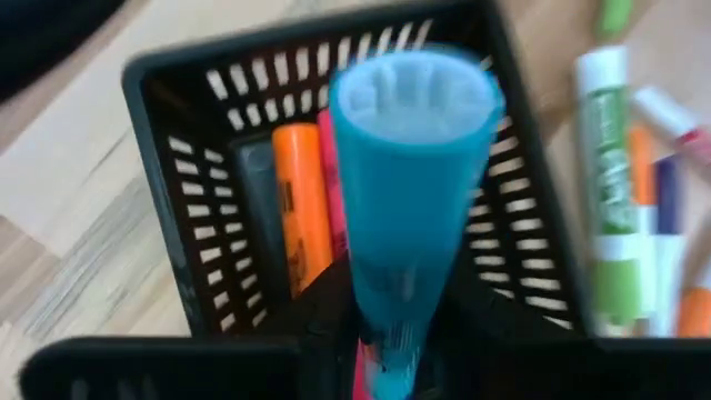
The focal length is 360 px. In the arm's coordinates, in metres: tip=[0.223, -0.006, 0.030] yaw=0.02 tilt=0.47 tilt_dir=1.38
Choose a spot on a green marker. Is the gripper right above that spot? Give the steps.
Green marker: pixel (601, 66)
Spot straight below the gripper: (371, 259)
Gap right in the picture ≈ 0.101 m
Gap up in the picture ≈ 0.084 m
Picture right, in the arm's axes = (cos(yaw), sin(yaw)) = (cos(0.02), sin(0.02)) = (1.000, 0.020)
Picture up, in the arm's axes = (-sin(yaw), cos(yaw)) = (-0.020, 1.000)
Move = gap right * picture right + gap up * picture up = 0.101 * (1.000, 0.020) + 0.084 * (-0.020, 1.000) = (0.099, 0.086) m
Target = tip + move = (0.223, -0.006) + (0.099, 0.086) = (0.322, 0.080) m
Length of the move = sqrt(0.099^2 + 0.086^2) = 0.131 m
Lined up (within 0.02 m)? 0.131 >= 0.02, so no
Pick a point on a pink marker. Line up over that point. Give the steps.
Pink marker: pixel (334, 216)
Spot straight below the gripper: (371, 259)
Gap right in the picture ≈ -0.016 m
Gap up in the picture ≈ 0.017 m
Picture right, in the arm's axes = (cos(yaw), sin(yaw)) = (cos(0.02), sin(0.02)) = (1.000, 0.020)
Picture up, in the arm's axes = (-sin(yaw), cos(yaw)) = (-0.020, 1.000)
Move = gap right * picture right + gap up * picture up = -0.016 * (1.000, 0.020) + 0.017 * (-0.020, 1.000) = (-0.016, 0.017) m
Target = tip + move = (0.223, -0.006) + (-0.016, 0.017) = (0.207, 0.011) m
Length of the move = sqrt((-0.016)^2 + 0.017^2) = 0.023 m
Lined up already (within 0.02 m)? 0.023 >= 0.02, so no
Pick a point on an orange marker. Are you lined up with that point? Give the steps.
Orange marker: pixel (294, 139)
Spot straight below the gripper: (371, 259)
Gap right in the picture ≈ -0.031 m
Gap up in the picture ≈ 0.046 m
Picture right, in the arm's axes = (cos(yaw), sin(yaw)) = (cos(0.02), sin(0.02)) = (1.000, 0.020)
Picture up, in the arm's axes = (-sin(yaw), cos(yaw)) = (-0.020, 1.000)
Move = gap right * picture right + gap up * picture up = -0.031 * (1.000, 0.020) + 0.046 * (-0.020, 1.000) = (-0.032, 0.045) m
Target = tip + move = (0.223, -0.006) + (-0.032, 0.045) = (0.191, 0.039) m
Length of the move = sqrt((-0.032)^2 + 0.045^2) = 0.055 m
Lined up (within 0.02 m)? 0.055 >= 0.02, so no
